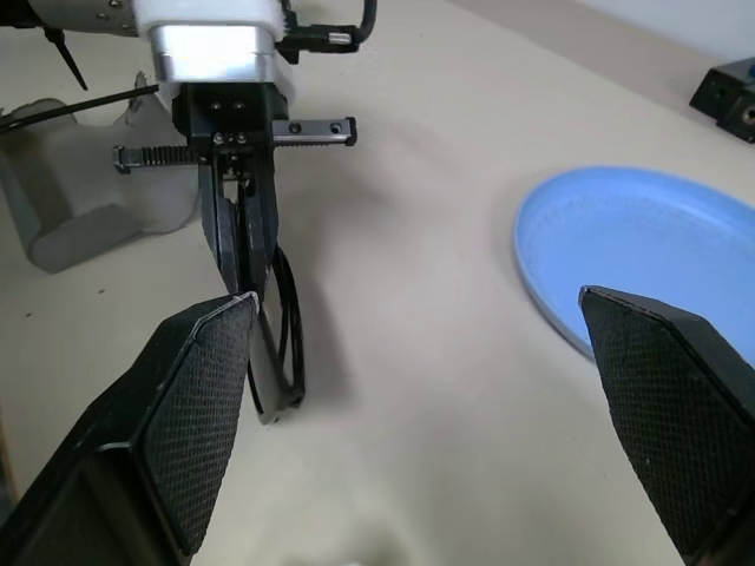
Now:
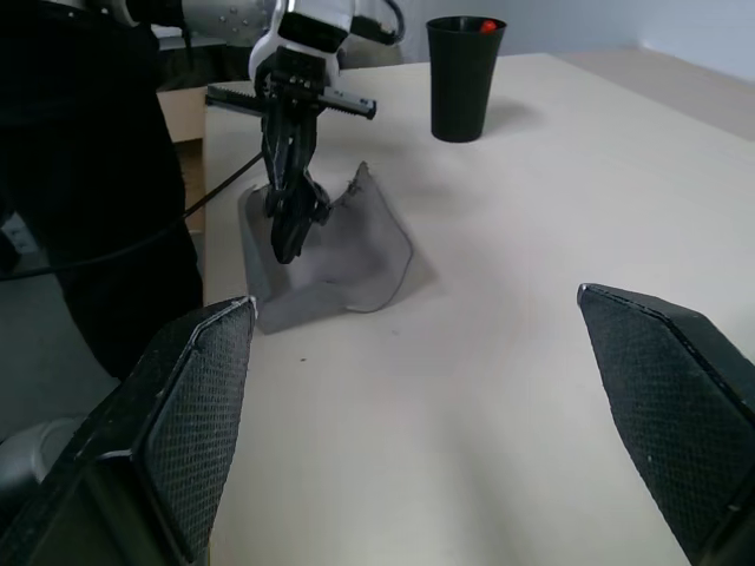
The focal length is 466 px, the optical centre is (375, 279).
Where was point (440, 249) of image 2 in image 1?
hidden
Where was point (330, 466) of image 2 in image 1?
hidden
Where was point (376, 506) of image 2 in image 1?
hidden
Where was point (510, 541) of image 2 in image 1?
[319, 404]
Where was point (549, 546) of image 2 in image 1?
[352, 398]
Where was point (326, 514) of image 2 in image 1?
hidden
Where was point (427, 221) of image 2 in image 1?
hidden
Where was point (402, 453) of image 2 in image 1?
hidden
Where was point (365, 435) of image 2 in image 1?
hidden
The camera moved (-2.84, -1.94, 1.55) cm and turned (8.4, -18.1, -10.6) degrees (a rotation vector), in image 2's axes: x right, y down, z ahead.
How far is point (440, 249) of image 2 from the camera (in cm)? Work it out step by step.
Same point in image 1: hidden, so can't triangulate
Estimated depth ≈ 35.7 cm
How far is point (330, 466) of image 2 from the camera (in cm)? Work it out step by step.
Same point in image 1: hidden, so can't triangulate
Estimated depth ≈ 22.6 cm
